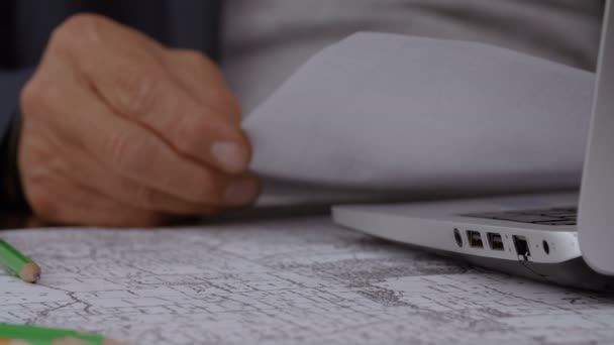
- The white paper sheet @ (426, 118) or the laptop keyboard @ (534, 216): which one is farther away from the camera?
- Farther: the white paper sheet
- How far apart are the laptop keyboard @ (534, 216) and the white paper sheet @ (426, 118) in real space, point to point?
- Close to 0.097 m.
